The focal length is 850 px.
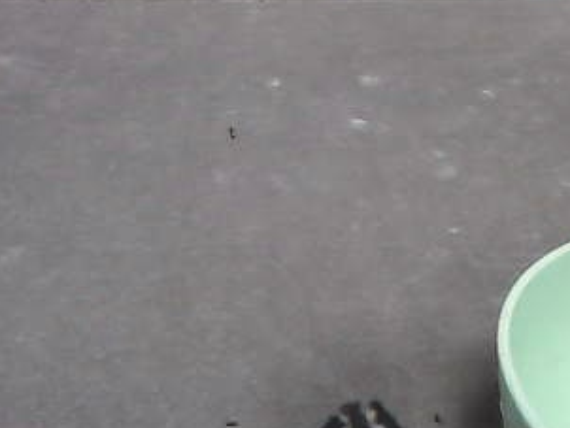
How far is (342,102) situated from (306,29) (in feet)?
0.527

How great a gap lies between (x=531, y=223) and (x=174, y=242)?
0.177 metres

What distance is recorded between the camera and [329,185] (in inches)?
18.18

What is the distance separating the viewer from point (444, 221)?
1.400 feet

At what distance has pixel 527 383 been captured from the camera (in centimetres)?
23.7

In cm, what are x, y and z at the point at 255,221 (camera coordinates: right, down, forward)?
(-1.4, 0.4, 43.0)

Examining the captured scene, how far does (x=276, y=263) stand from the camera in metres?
0.396

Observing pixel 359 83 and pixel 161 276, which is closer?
pixel 161 276

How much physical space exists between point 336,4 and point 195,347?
49.2 cm

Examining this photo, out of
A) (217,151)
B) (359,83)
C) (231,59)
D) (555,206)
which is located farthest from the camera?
(231,59)

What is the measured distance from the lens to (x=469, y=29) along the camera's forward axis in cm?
70.3

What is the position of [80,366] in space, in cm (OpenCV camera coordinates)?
(-7.8, 5.9, 33.5)

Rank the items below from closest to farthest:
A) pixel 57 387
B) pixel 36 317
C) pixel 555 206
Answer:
pixel 57 387, pixel 36 317, pixel 555 206

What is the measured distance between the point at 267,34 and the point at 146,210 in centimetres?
29.0

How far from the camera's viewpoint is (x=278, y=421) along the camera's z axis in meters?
0.304

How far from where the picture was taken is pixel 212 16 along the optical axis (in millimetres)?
737

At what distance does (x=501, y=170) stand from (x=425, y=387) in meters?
0.194

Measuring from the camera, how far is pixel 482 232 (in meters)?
0.417

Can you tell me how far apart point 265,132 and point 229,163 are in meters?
0.046

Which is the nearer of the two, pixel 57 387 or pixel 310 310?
pixel 57 387

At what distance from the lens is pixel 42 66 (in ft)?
2.049

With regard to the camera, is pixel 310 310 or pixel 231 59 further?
pixel 231 59

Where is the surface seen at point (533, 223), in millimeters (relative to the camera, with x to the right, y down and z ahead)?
(125, 5, 423)
